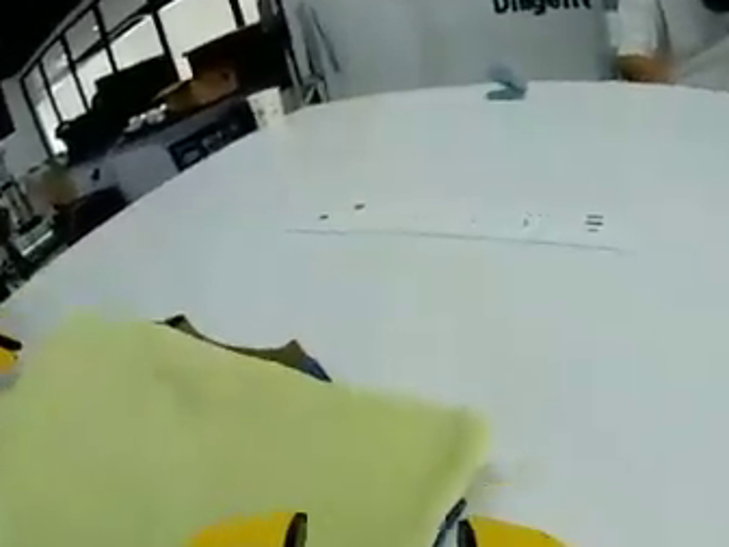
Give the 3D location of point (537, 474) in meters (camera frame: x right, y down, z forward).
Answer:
(0.067, 0.077, 0.156)

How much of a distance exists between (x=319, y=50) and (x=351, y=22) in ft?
0.800

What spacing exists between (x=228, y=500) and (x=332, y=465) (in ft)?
0.167

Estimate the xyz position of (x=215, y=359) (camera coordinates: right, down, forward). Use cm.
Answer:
(-9.0, 5.1, 26.1)

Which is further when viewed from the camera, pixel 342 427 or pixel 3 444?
pixel 3 444

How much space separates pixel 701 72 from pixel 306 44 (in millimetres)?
2012

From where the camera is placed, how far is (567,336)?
21.6cm

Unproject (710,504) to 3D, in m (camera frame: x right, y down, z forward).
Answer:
(0.129, 0.082, 0.117)

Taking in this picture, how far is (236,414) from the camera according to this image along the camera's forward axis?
21.7 centimetres

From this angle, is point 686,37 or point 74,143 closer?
point 686,37

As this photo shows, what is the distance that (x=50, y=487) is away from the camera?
199mm

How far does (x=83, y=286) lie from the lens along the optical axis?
460 millimetres

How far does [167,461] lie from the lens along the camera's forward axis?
20.1cm

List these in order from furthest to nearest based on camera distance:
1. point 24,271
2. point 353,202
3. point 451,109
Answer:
point 24,271, point 451,109, point 353,202

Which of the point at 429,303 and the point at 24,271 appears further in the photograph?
the point at 24,271

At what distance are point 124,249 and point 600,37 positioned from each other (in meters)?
2.375

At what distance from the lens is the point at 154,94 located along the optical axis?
2.642 m

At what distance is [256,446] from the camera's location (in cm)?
19.4

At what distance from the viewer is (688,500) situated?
0.123 metres

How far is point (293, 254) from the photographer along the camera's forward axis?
0.374m

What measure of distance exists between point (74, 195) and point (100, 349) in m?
2.853

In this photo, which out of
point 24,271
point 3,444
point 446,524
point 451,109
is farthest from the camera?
point 24,271

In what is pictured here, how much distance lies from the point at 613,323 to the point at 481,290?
8.2cm
